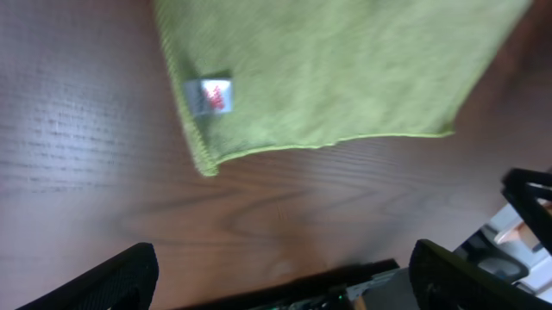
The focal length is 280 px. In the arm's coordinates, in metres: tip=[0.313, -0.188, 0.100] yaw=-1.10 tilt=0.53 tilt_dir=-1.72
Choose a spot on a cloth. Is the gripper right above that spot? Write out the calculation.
Cloth: at (349, 69)
Where the gripper would land: (198, 98)
Offset right in the image ≈ 0.111 m
Offset up in the image ≈ -0.005 m (measured in the arm's xy plane; from this camera angle, the point appears above the landing spot)
Image right, in the arm's axes = (cos(yaw), sin(yaw)) = (cos(-1.10), sin(-1.10)) = (0.454, -0.891)
Image up, in the arm's axes = (-sin(yaw), cos(yaw)) = (0.891, 0.454)
Move = offset right * image right + offset up * image up = 0.111 * (0.454, -0.891) + (-0.005) * (0.891, 0.454) = (0.046, -0.101) m
Target = tip + move = (0.313, -0.188) + (0.046, -0.101) = (0.359, -0.289) m
Length of the move = sqrt(0.046^2 + (-0.101)^2) = 0.111 m
Lined up (within 0.02 m)? 0.111 >= 0.02, so no
